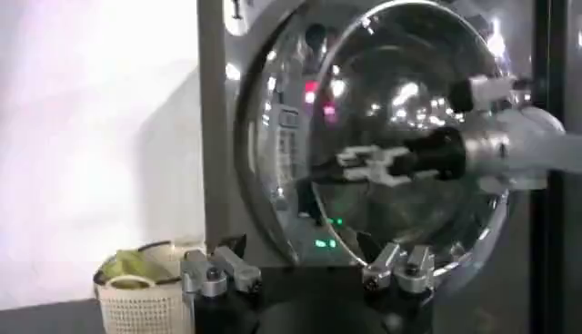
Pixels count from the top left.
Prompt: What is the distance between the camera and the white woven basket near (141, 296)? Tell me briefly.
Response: Depth: 0.79 meters.

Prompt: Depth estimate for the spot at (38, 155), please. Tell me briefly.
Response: 1.20 meters or so.

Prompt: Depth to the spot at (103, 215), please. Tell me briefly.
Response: I'd estimate 1.24 meters.

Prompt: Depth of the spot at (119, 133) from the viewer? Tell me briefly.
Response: I'd say 1.24 meters.

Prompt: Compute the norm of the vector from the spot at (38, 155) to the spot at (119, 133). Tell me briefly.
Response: I'd say 0.32 meters.

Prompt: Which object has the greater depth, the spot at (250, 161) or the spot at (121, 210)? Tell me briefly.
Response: Probably the spot at (121, 210).

